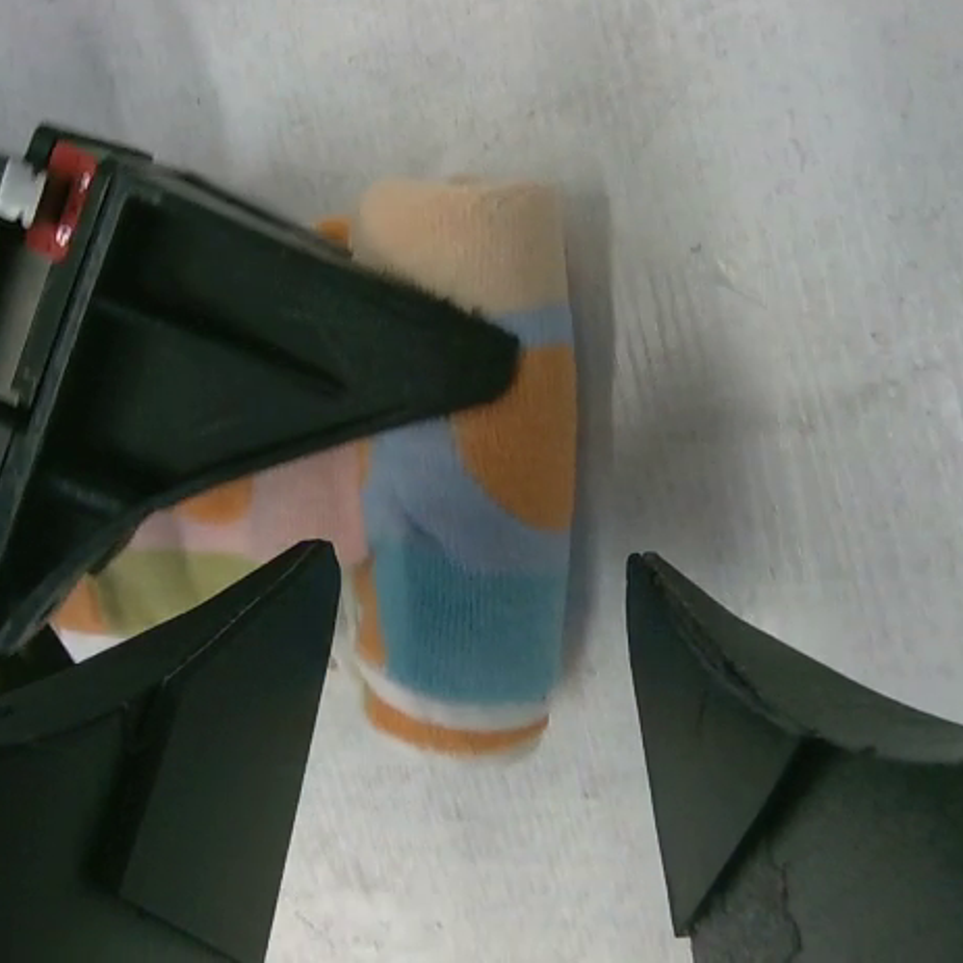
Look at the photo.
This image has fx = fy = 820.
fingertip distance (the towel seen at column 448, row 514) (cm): 3
